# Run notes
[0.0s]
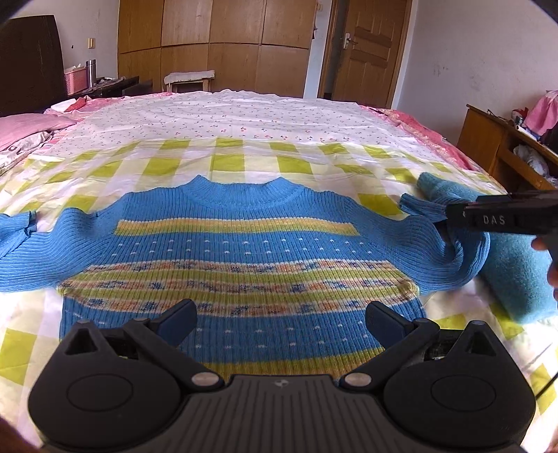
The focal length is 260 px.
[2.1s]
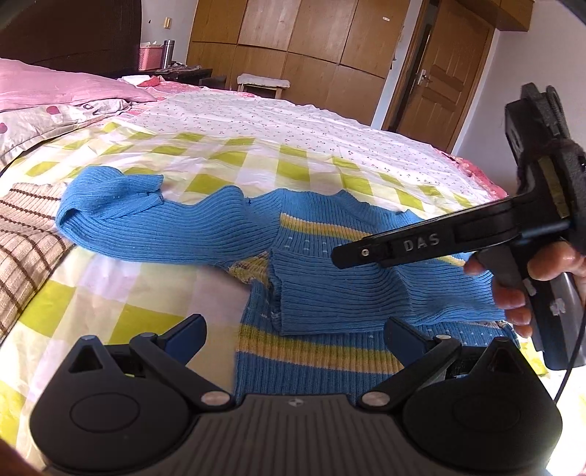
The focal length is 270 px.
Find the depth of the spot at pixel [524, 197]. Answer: approximately 10.5 centimetres
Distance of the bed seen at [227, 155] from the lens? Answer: approximately 43.5 centimetres
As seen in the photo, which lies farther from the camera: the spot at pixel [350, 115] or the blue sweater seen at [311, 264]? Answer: the spot at pixel [350, 115]
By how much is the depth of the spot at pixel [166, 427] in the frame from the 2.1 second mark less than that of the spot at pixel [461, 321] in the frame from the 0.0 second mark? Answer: 17.6 centimetres
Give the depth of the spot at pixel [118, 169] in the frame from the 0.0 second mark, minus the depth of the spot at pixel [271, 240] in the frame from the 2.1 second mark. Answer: 9.4 centimetres
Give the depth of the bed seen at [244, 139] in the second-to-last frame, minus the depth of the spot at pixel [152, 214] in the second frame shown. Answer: 27.7 centimetres
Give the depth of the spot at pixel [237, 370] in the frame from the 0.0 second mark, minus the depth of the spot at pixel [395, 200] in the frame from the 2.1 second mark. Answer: -28.5 centimetres
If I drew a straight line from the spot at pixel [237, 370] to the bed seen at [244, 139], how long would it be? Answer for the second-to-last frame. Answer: approximately 48.0 centimetres
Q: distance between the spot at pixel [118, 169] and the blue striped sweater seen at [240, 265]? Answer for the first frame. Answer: approximately 30.6 centimetres
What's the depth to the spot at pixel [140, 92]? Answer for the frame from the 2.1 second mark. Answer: approximately 69.7 centimetres
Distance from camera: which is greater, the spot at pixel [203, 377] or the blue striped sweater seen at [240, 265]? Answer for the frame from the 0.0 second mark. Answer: the blue striped sweater seen at [240, 265]
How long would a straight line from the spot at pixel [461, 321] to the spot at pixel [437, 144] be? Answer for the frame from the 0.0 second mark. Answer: approximately 86.8 centimetres
